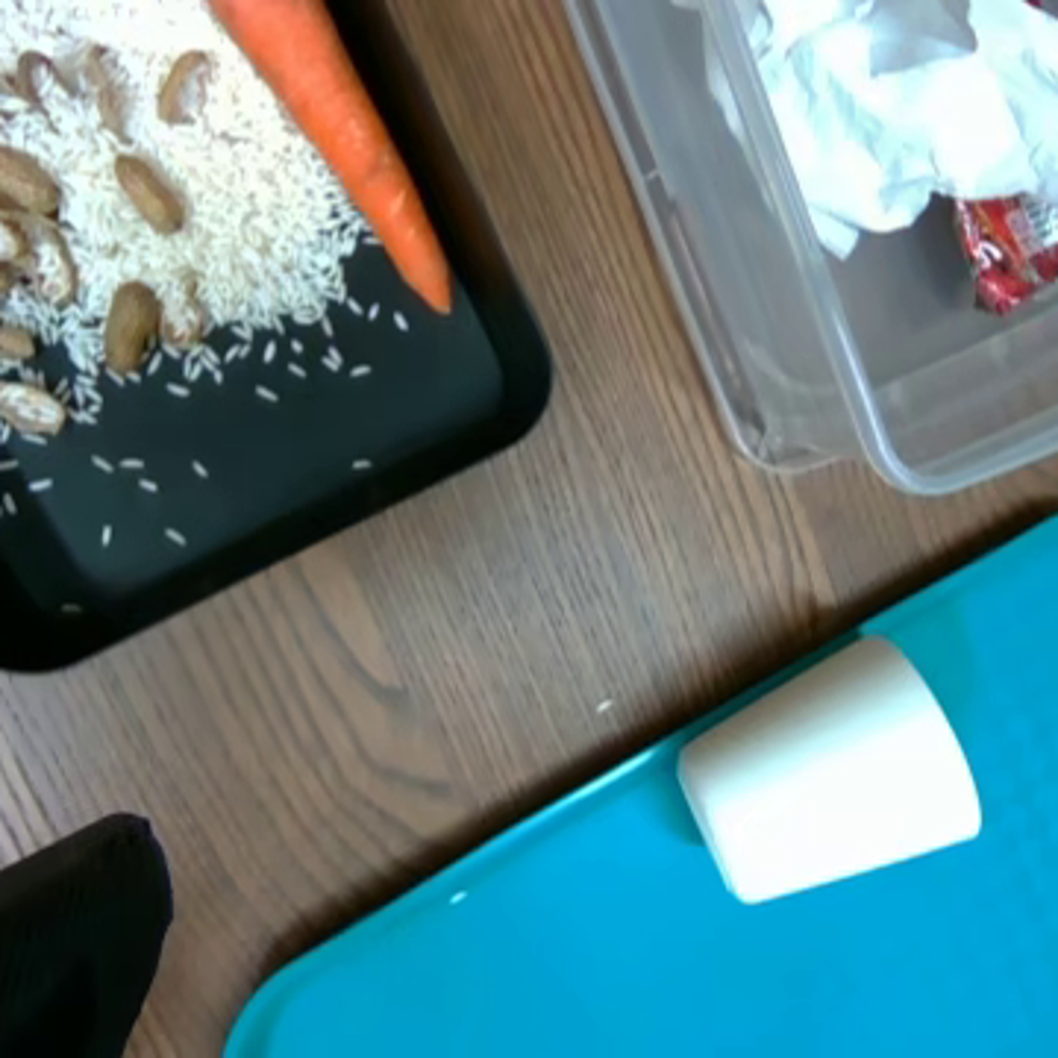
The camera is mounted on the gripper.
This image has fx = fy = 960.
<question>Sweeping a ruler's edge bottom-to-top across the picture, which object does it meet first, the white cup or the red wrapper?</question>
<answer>the white cup</answer>
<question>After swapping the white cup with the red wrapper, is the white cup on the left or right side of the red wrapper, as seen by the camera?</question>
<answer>right</answer>
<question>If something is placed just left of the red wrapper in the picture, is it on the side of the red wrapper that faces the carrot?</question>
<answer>yes</answer>
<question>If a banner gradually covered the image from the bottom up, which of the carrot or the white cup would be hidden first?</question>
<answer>the white cup</answer>
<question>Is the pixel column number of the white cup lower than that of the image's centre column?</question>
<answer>no</answer>
